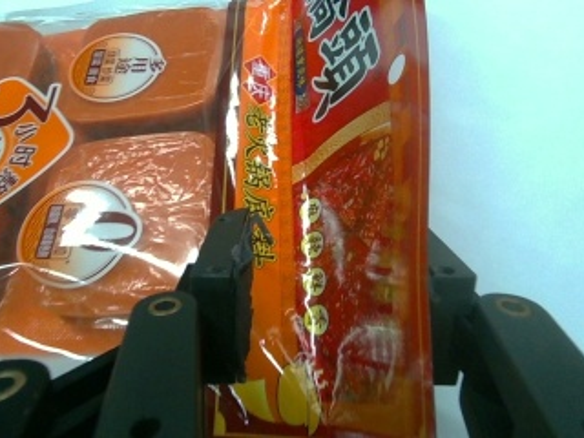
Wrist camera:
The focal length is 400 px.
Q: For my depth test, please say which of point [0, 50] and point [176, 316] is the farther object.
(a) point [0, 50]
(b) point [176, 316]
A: (a) point [0, 50]
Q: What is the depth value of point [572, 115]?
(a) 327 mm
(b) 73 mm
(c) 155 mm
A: (c) 155 mm
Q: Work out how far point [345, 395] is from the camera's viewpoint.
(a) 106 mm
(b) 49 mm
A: (a) 106 mm
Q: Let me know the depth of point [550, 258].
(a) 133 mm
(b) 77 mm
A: (a) 133 mm
